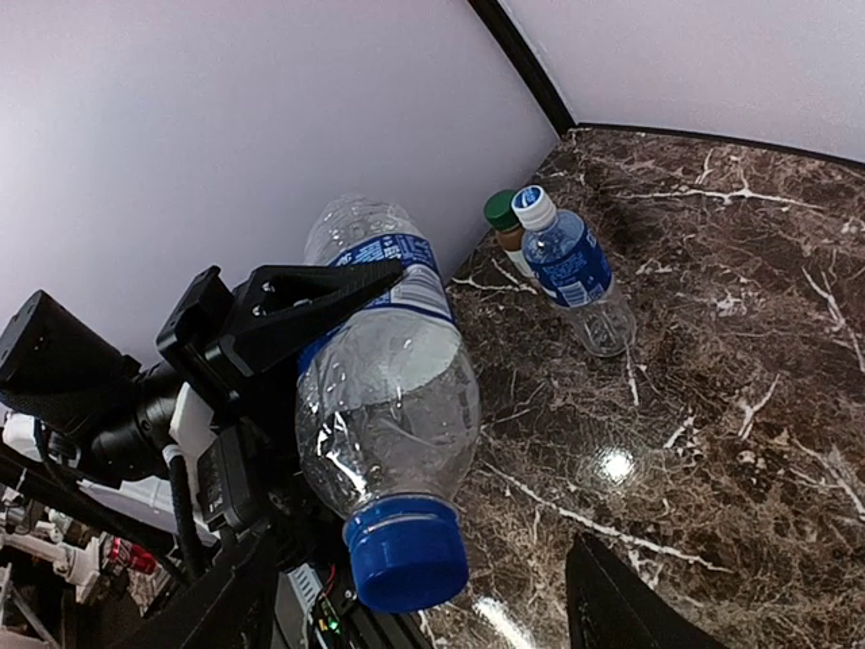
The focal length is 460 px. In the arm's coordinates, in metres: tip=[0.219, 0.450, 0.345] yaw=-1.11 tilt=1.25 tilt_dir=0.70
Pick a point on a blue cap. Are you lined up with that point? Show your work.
Blue cap: pixel (403, 552)
Going straight down, the gripper lands at: (446, 567)
Error right in the image ≈ -0.008 m
Error up in the image ≈ 0.004 m
Image right, in the arm's axes = (cos(yaw), sin(yaw)) = (cos(-1.11), sin(-1.11)) = (0.445, -0.896)
Image up, in the arm's axes = (-sin(yaw), cos(yaw)) = (0.896, 0.445)
Move = error right × image right + error up × image up = -0.008 × (0.445, -0.896) + 0.004 × (0.896, 0.445) = (0.000, 0.009) m
New position = tip + move = (0.219, 0.450) + (0.000, 0.009) = (0.219, 0.459) m
Length of the move = √(0.000² + 0.009²) = 0.009 m
Lined up (within 0.02 m)? 0.009 < 0.02, so yes
